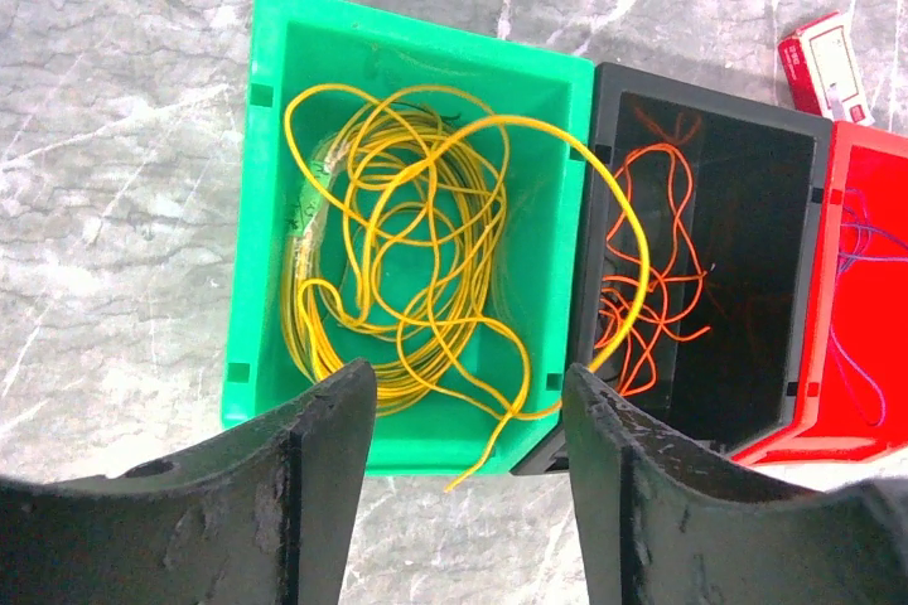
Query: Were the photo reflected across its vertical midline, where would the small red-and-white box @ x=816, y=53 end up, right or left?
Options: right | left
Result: left
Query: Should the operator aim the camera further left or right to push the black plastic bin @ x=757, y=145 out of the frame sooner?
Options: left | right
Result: left
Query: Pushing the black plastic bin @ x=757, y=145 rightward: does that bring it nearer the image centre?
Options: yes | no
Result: no
